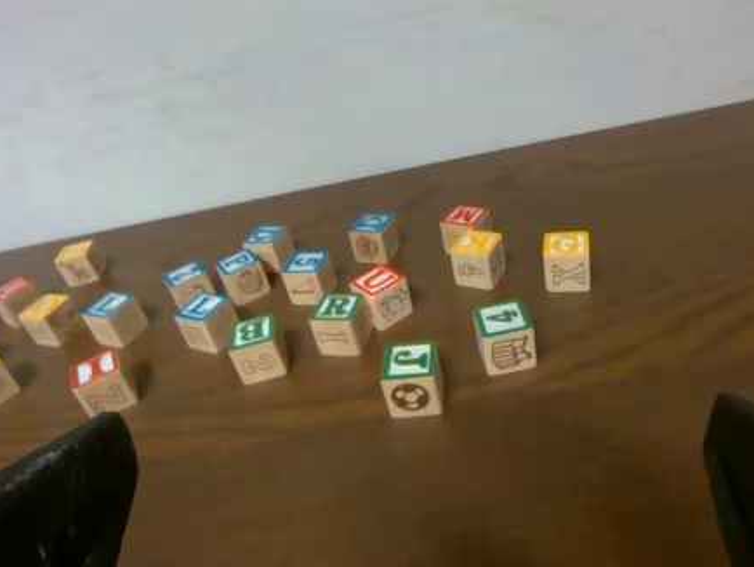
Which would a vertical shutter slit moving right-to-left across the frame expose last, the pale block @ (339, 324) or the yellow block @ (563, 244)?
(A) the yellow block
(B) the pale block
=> B
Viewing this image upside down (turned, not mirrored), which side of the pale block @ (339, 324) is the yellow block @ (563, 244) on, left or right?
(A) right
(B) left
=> B
